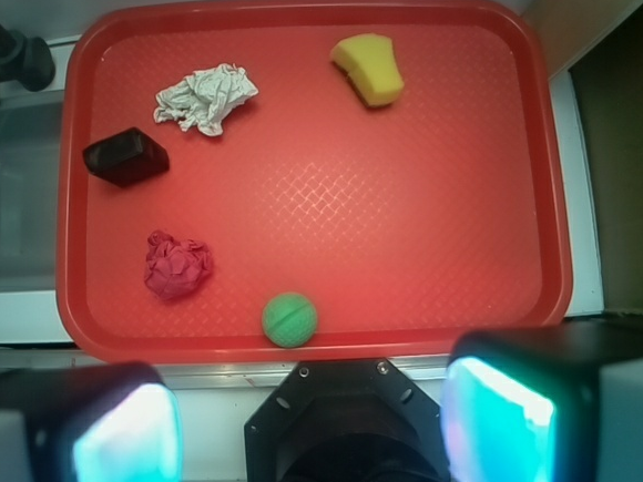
1. What's the extra depth of pixel (315, 194) beyond the black box at (125, 157), in m?
Roughly 0.041 m.
2. How far is pixel (347, 64) from me, looking through this camera, in m?
Roughly 0.300 m.
3. How much distance lies between pixel (111, 347) and the black box at (125, 157), point to point, in m?
Roughly 0.142 m.
4. Estimate the distance that separates pixel (518, 191) and pixel (315, 194). (in m)
Roughly 0.171 m.
5. Pixel (387, 17) is further than pixel (111, 347) by how much, in m?
Roughly 0.051 m.
6. What's the range from the camera to pixel (518, 191), in m?
Roughly 0.305 m.
